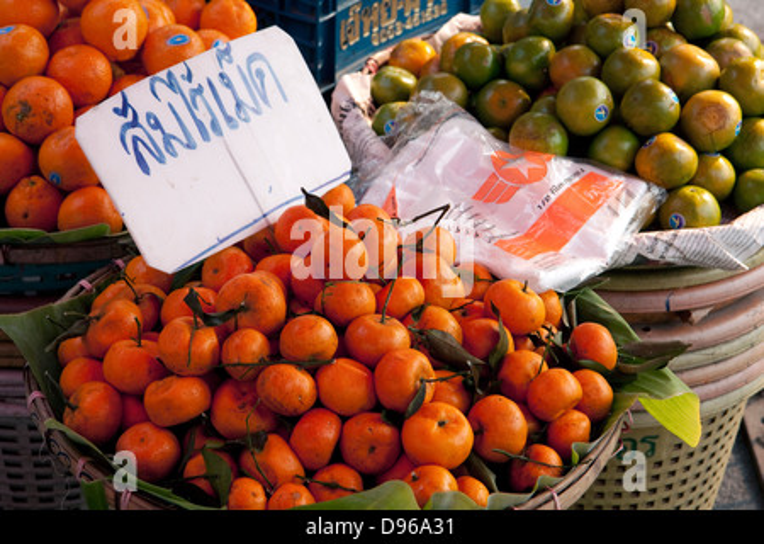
From one end to the other, the pile of tangerines at (x=333, y=368) is roughly 0.441 m.
The physical width of the orange fruit at (x=498, y=427) comes out to 0.054 m.
Width-wise, the white card at (x=213, y=147) comes in at 0.211 m.
The overall length of the green citrus fruit at (x=690, y=209) works out to 0.063 m.
The distance between the camera and the orange fruit at (x=498, y=427) comes out to 0.947 m.
From the orange fruit at (x=498, y=427) to the pile of tangerines at (x=333, y=368) it is 0.137 m.
In the real scene, the green citrus fruit at (x=690, y=209) and the plastic bag at (x=506, y=196) are separated by 0.189 m, point to point.
